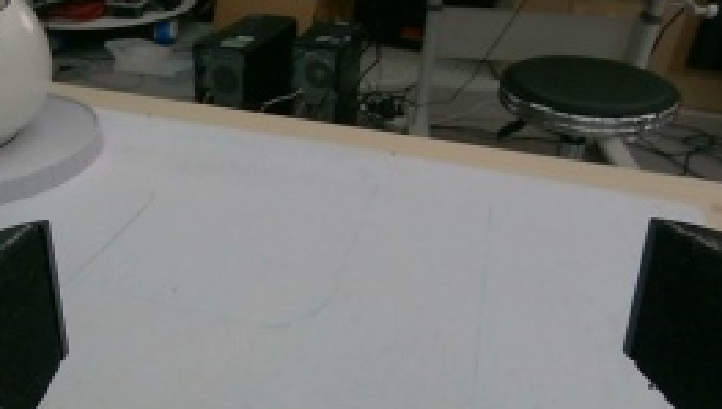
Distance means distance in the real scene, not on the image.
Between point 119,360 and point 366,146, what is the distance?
26.9cm

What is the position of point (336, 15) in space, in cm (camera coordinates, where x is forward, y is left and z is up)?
(272.1, 11.9, 85.4)

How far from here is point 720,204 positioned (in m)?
0.42

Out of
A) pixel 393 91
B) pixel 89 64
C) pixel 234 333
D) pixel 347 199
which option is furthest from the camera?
pixel 89 64

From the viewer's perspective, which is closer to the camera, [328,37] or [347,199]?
[347,199]

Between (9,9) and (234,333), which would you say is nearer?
(234,333)

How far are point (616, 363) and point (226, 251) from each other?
19.5cm

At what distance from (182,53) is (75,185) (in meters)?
2.60

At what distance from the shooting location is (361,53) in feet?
6.34

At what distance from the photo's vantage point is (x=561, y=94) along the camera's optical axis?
3.764 ft

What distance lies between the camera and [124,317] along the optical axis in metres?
0.27

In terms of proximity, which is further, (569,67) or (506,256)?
(569,67)

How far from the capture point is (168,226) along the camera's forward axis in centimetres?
33.6

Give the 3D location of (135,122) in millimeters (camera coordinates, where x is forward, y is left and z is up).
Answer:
(459, 180, 66)

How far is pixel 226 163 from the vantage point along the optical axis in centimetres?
40.7

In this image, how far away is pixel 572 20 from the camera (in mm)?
2237

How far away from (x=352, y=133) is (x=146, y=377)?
297mm

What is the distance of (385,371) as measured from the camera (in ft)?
0.85

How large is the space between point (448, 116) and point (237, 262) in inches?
74.30

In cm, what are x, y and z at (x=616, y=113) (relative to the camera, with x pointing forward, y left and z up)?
(111.1, -43.9, 15.7)

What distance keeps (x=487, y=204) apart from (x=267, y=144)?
161 millimetres

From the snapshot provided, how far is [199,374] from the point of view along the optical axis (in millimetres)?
245

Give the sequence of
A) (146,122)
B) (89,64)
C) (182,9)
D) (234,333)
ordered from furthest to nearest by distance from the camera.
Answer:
(182,9)
(89,64)
(146,122)
(234,333)
